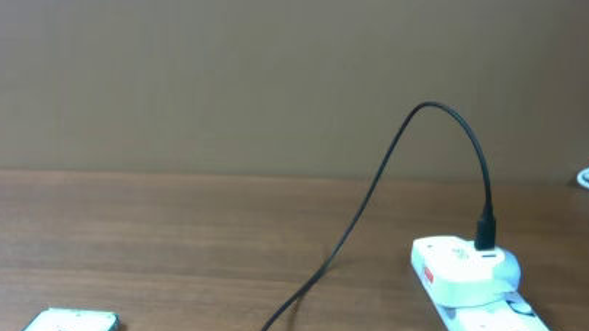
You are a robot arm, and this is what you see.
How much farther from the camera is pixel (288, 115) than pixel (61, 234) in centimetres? About 11.0 cm
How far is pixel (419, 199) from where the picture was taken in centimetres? About 57.6 cm
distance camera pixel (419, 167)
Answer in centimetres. About 63.2 cm
